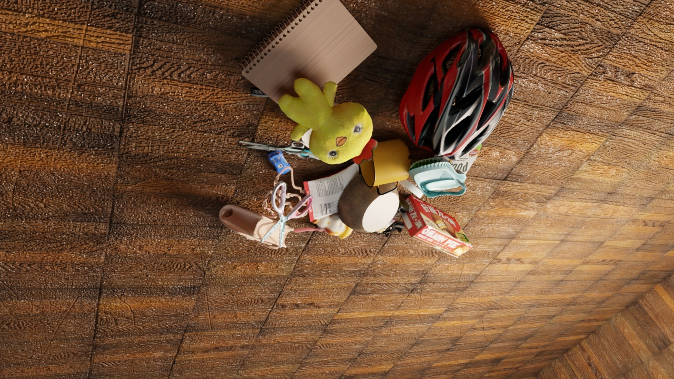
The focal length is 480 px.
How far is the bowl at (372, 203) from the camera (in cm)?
118.8
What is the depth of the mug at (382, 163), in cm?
110.7
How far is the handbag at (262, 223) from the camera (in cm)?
113.4
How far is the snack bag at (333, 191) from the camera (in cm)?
117.0
